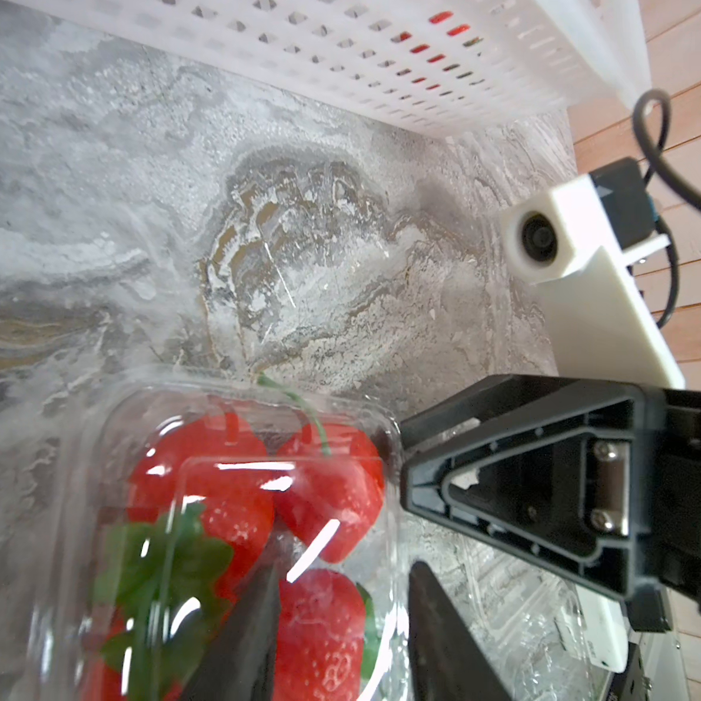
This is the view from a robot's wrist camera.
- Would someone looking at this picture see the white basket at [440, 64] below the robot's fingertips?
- No
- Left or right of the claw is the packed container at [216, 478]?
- Left
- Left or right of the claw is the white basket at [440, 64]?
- Right
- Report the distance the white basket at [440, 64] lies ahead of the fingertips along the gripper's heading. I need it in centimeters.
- 11.2cm
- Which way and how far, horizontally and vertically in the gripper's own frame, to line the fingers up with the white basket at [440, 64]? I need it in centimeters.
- Right 3.6cm, then up 11.2cm
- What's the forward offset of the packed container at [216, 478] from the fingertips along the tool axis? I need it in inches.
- 0.6in
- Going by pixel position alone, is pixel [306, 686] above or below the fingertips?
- Below
